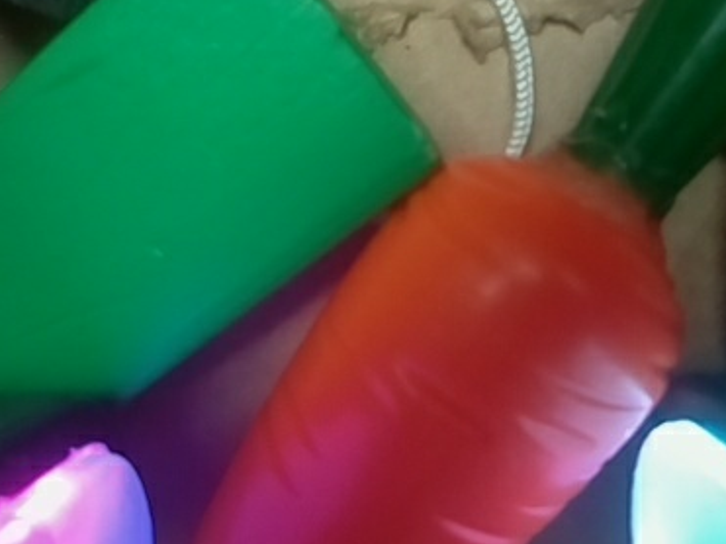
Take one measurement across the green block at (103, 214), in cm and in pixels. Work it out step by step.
Actual size ≈ 3.3 cm
Opposite edges: (2, 94), (209, 340)
Size in pixels = √((209 - 2)² + (340 - 94)²) = 322 px
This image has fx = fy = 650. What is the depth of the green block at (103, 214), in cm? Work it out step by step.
Depth = focal length × actual size / size in pixels = 650 × 3.3 / 322 = 6.7 cm
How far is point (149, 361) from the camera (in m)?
0.068
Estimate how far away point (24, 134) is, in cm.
6.4
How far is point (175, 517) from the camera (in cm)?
7.8
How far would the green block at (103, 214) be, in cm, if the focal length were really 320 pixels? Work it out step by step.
Depth = focal length × actual size / size in pixels = 320 × 3.3 / 322 = 3.3 cm
